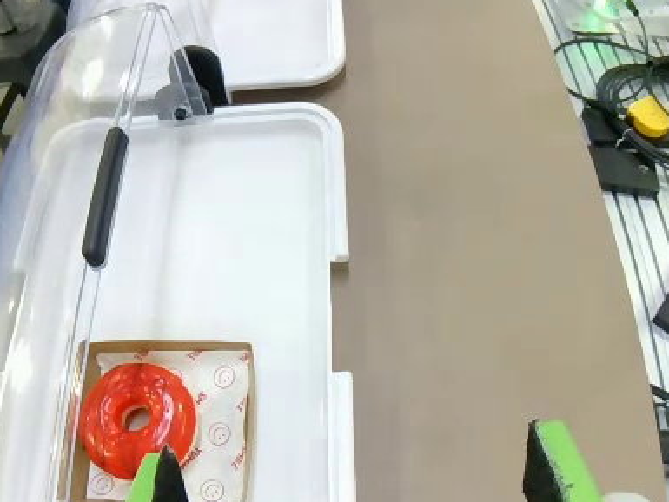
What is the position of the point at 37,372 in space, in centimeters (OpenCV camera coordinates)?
(-15.6, 6.4, 30.3)

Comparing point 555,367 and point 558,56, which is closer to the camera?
point 555,367

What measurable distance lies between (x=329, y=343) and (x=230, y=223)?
152 millimetres

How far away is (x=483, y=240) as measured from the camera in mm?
552

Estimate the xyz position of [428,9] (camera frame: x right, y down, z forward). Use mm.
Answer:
(116, -292, 721)

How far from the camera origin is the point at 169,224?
0.563 metres

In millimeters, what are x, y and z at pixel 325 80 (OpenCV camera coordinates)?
(-8, -182, 659)

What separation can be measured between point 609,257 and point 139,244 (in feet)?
1.400

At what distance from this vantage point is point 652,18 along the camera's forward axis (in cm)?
90.1

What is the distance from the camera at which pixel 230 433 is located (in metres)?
0.460

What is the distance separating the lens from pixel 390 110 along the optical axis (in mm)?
635

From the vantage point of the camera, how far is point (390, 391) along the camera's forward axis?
1.587 ft

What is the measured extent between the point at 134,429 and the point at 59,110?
0.241 m

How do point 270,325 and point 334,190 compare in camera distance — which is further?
point 334,190

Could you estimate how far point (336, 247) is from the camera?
1.714 feet

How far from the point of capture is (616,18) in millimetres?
902

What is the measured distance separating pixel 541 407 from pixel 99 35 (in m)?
0.448

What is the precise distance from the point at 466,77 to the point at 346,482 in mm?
443

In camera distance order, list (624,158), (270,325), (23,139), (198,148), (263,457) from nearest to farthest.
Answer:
1. (23,139)
2. (263,457)
3. (270,325)
4. (198,148)
5. (624,158)

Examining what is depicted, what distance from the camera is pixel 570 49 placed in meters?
0.890

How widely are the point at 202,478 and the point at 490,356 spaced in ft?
0.806

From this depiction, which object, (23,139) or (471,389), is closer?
(23,139)

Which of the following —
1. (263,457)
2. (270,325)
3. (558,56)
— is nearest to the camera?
(263,457)
